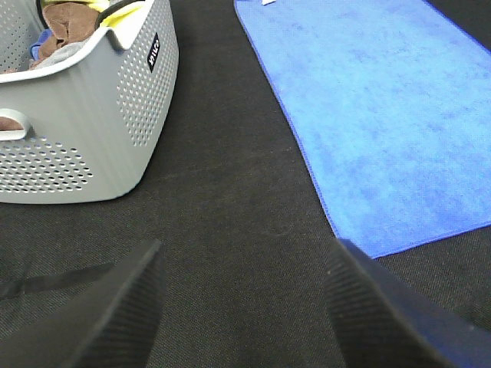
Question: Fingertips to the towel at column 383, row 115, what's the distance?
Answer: Roughly 43.9 cm

